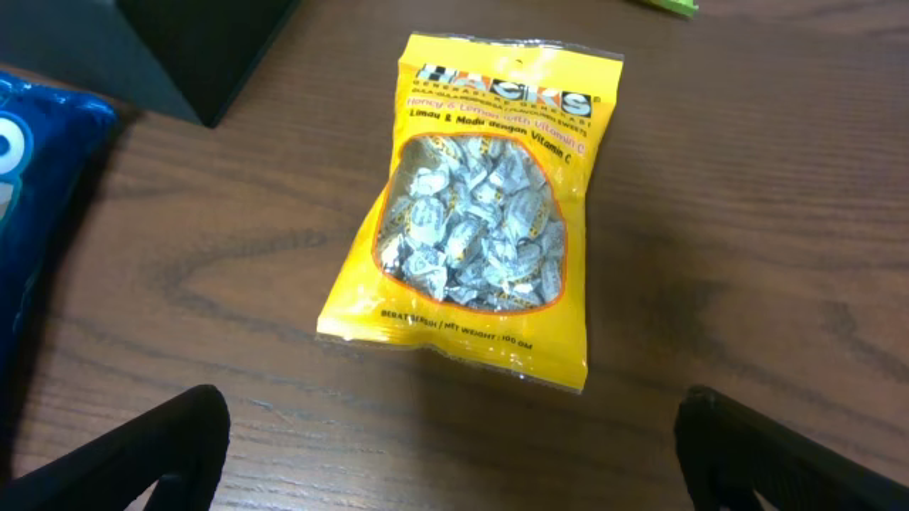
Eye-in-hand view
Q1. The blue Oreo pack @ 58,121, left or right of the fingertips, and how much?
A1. 7.0 inches to the left

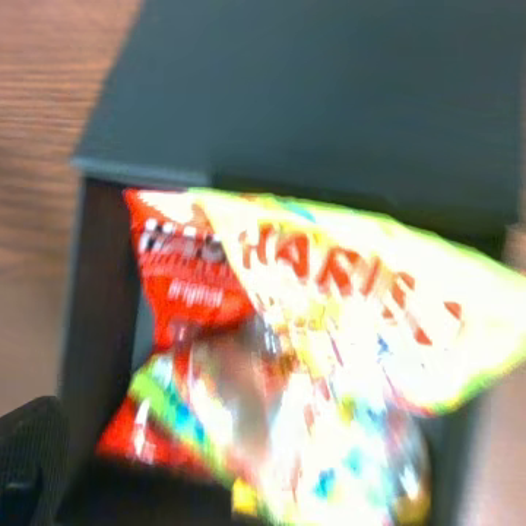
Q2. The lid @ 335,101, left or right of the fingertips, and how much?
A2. 0.6 inches to the right

